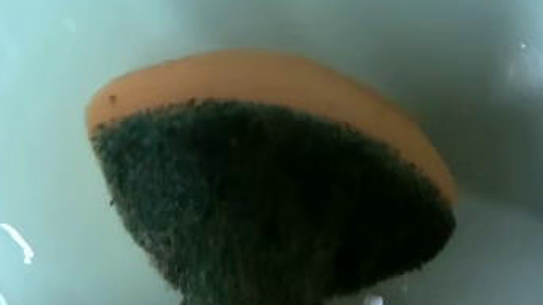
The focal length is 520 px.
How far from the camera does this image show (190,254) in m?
0.075

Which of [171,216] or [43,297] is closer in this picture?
[171,216]

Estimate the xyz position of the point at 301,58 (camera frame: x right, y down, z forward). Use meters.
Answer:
(0.006, -0.018, 0.100)

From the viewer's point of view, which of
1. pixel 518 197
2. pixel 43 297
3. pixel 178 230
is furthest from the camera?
pixel 518 197

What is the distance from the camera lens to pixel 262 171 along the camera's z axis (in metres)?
0.076

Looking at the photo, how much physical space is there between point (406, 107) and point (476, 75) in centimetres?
1.7

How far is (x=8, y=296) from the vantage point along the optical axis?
0.318 ft

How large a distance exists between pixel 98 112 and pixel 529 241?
0.099 metres

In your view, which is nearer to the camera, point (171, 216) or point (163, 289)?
point (171, 216)

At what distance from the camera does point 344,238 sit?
79 mm

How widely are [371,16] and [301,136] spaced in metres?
0.038

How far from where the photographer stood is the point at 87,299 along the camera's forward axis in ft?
0.328

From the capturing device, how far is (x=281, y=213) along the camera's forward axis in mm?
77

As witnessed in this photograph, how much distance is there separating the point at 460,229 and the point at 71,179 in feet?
0.271

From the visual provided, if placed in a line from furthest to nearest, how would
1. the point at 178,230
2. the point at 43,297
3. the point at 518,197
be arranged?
the point at 518,197, the point at 43,297, the point at 178,230

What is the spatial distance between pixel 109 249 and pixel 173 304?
0.053 feet

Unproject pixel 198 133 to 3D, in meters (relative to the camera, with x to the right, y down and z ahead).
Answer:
(-0.011, -0.003, 0.076)

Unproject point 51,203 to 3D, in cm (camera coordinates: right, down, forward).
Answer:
(-4.1, 0.9, 9.5)

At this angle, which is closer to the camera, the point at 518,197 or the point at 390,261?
the point at 390,261

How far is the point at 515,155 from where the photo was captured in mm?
117

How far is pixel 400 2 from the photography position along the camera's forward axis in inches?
4.07

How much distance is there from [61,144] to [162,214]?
31mm

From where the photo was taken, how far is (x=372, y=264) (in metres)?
0.081
